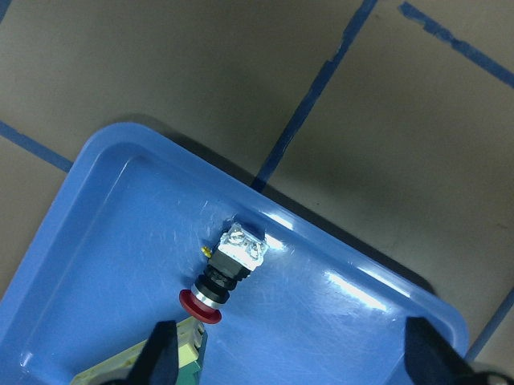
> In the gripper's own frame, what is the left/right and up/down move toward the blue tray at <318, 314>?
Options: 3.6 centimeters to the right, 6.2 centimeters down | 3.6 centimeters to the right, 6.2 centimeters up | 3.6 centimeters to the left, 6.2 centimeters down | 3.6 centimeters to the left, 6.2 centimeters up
3.6 centimeters to the right, 6.2 centimeters down
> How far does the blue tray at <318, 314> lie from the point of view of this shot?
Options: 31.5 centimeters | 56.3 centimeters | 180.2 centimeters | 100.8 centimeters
31.5 centimeters
